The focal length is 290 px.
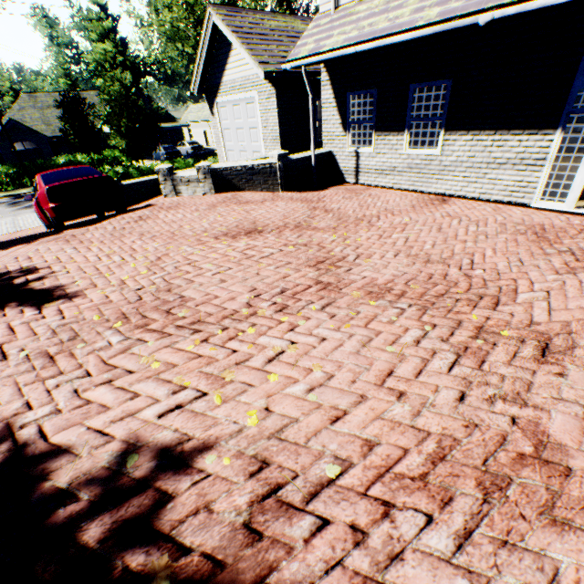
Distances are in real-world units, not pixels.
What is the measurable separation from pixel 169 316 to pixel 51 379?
128 cm

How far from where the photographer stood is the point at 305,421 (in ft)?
7.78

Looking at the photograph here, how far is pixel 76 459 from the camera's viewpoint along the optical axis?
2180 mm

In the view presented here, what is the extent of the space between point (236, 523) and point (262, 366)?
1292 millimetres

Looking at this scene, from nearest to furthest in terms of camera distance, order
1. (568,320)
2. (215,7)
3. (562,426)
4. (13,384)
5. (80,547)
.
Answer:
(80,547)
(562,426)
(13,384)
(568,320)
(215,7)

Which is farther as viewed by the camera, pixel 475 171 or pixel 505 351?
pixel 475 171

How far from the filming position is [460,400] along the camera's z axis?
2.49 meters

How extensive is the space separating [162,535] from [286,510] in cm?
76

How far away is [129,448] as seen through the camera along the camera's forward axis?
223 cm

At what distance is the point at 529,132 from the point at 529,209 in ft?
5.29

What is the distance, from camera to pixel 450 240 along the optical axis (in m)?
5.42

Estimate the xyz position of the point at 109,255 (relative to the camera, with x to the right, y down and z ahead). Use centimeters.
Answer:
(-348, -69, 556)

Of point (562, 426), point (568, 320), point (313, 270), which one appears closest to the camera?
point (562, 426)

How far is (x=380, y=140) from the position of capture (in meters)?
8.56

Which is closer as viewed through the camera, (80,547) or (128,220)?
(80,547)

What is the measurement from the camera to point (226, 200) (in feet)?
27.3

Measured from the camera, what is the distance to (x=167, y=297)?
4059 millimetres

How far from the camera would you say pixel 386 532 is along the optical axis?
1.74m

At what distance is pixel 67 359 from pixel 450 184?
8.73 meters

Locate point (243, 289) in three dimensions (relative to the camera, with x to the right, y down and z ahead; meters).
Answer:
(-0.70, -0.03, 4.16)

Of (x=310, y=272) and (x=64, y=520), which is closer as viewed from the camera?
(x=64, y=520)

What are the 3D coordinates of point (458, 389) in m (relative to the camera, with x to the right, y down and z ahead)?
(1.47, 0.86, 2.58)

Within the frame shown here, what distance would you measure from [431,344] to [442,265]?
6.69ft
